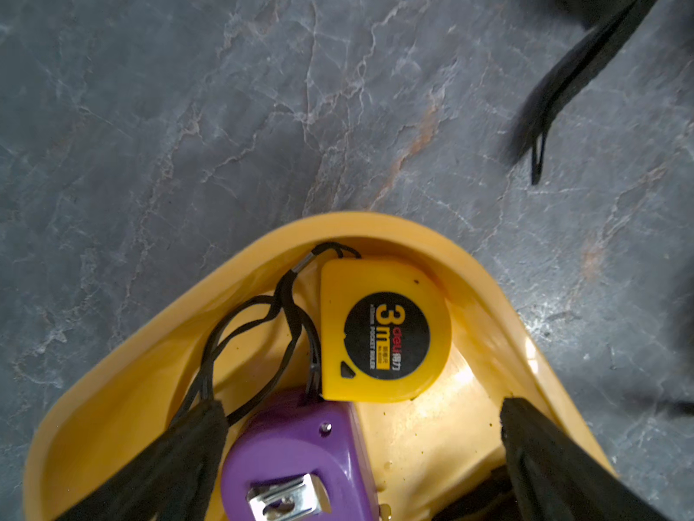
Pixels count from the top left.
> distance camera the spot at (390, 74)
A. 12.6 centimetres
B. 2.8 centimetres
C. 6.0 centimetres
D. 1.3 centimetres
A
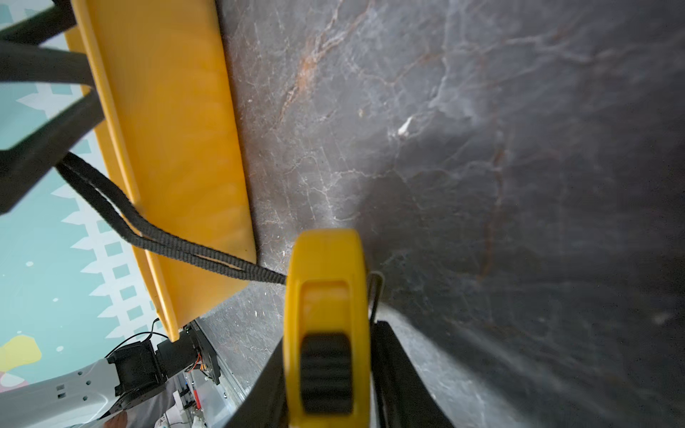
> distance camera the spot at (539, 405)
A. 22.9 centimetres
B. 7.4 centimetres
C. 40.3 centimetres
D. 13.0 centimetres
B
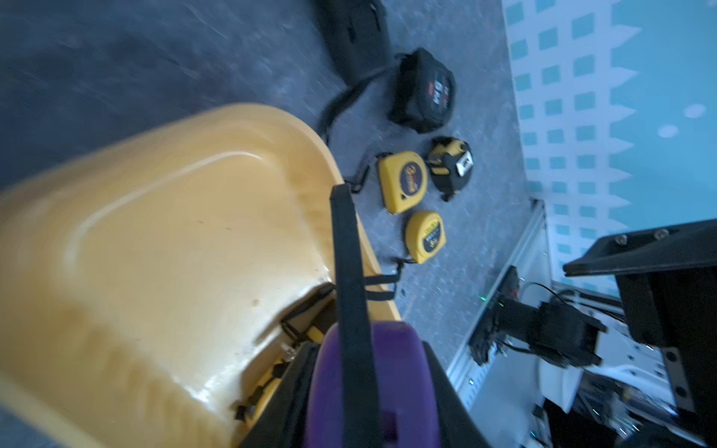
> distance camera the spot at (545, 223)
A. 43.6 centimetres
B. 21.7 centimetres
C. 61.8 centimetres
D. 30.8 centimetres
C
